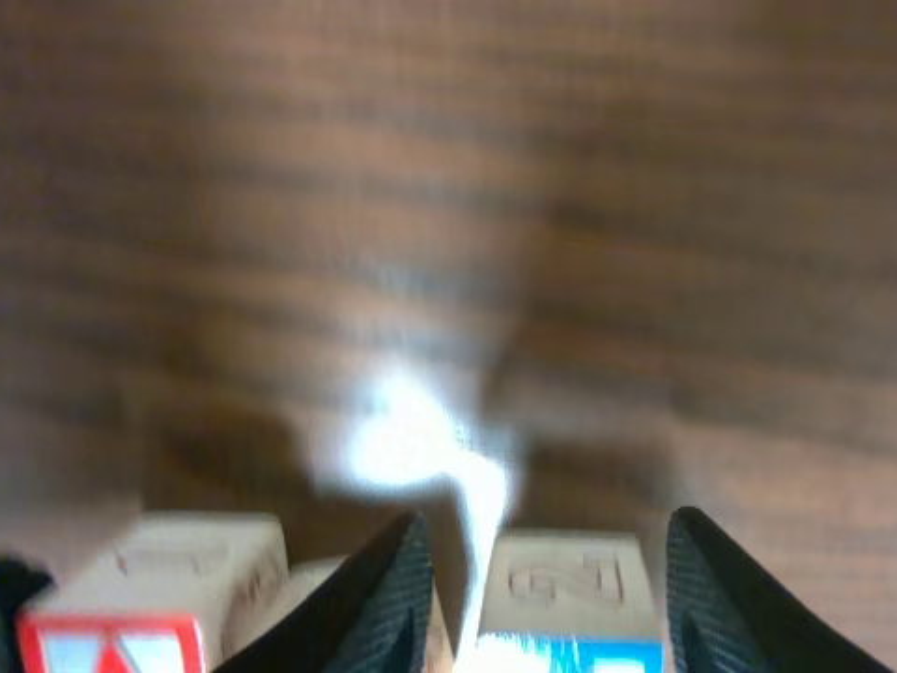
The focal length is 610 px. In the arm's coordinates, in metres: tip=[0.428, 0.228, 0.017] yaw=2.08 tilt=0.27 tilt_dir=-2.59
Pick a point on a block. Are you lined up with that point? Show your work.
Block: pixel (569, 619)
Going straight down, the gripper lands at: (541, 487)
Gap right in the picture ≈ 0.004 m
Gap up in the picture ≈ -0.010 m
Picture right, in the arm's axes = (cos(yaw), sin(yaw)) = (cos(2.08), sin(2.08)) = (-0.487, 0.873)
Picture up, in the arm's axes = (-sin(yaw), cos(yaw)) = (-0.873, -0.487)
Move = gap right × picture right + gap up × picture up = 0.004 × (-0.487, 0.873) + (-0.010) × (-0.873, -0.487) = (0.007, 0.008) m
Goal = tip + move = (0.428, 0.228) + (0.007, 0.008) = (0.435, 0.236) m
Length of the move = √(0.007² + 0.008²) = 0.011 m
Lined up (within 0.02 m)? 0.011 < 0.02, so yes
